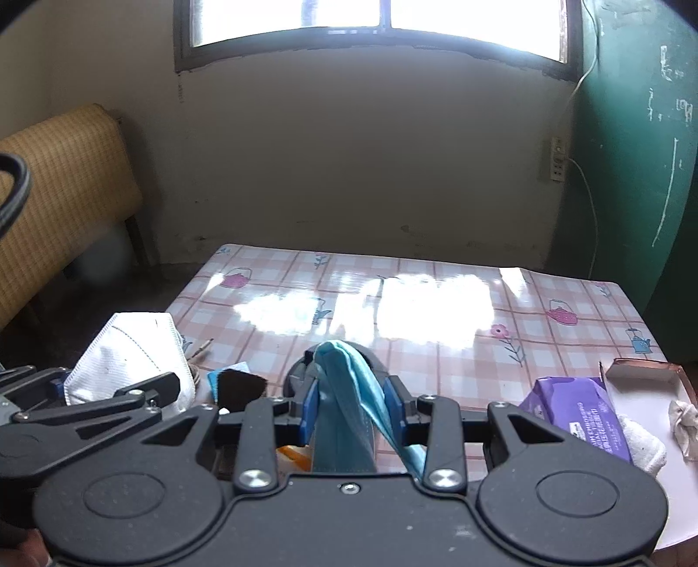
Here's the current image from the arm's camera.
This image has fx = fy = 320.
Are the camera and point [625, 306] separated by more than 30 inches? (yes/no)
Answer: No
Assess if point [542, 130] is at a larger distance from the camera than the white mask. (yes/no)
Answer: Yes
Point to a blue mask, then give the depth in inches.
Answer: [349, 393], 5.0 inches
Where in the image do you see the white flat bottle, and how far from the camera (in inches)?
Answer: I don't see the white flat bottle anywhere in the frame.
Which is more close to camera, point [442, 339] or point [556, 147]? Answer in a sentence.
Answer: Point [442, 339] is in front.
